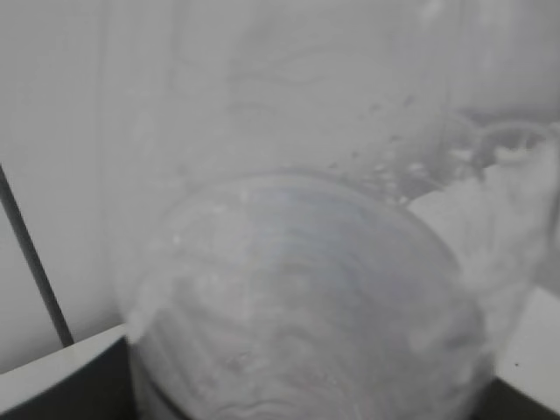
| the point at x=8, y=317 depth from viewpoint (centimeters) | 28.1 |
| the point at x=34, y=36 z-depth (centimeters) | 24.8 |
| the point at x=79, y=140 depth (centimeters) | 27.9 |
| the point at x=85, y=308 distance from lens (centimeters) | 31.6 |
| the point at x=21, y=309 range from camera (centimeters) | 28.4 |
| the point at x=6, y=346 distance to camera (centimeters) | 28.5 |
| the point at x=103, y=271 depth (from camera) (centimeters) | 31.8 |
